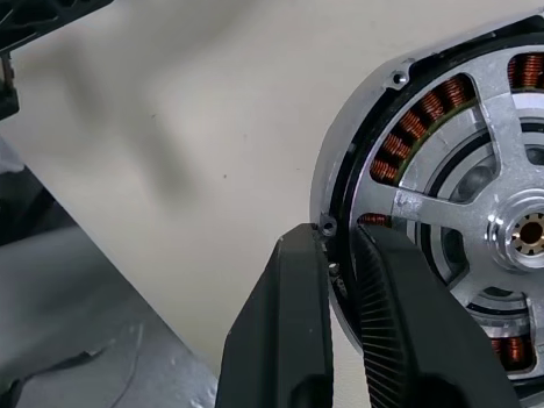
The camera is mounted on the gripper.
(1) Who's closer to the camera, the spot at <87, 5> or the motor housing seen at <496, 223>? Answer in a sentence.
Solution: Measured from the camera, the closer of the spot at <87, 5> and the motor housing seen at <496, 223> is the motor housing seen at <496, 223>.
(2) 5.5 cm: is the spoked rotor seen at <519, 229> farther than that from the camera?
Solution: Yep.
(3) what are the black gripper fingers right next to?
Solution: the round metal motor part
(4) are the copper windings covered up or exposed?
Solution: exposed through the gaps
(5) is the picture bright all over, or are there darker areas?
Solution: the pale surface is fairly well lit, but the left side has darker, shadowy areas.
